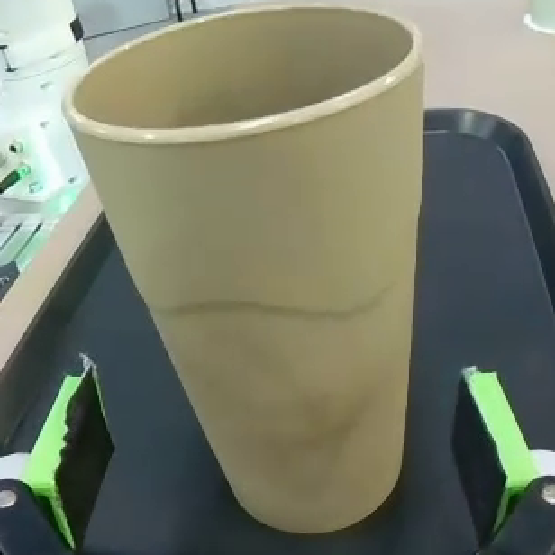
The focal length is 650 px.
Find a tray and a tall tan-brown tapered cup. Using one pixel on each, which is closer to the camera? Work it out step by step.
Tray: pixel (501, 298), depth ≈ 29.1 cm
Tall tan-brown tapered cup: pixel (249, 139), depth ≈ 11.8 cm
Comparison: 11.8 < 29.1
Answer: tall tan-brown tapered cup
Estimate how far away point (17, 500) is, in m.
0.088
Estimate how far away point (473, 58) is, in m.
0.565
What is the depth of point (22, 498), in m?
0.089
